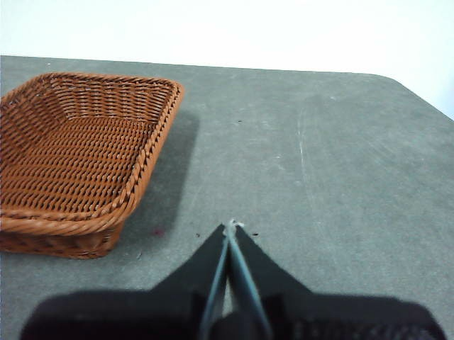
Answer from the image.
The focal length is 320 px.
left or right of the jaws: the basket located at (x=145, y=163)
left

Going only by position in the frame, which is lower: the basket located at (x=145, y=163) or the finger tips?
the finger tips

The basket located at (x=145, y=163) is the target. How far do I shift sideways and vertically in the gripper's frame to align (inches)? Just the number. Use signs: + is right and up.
[-2.8, -0.8]

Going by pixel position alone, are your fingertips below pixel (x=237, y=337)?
no

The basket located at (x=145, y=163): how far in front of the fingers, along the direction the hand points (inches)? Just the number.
5.4

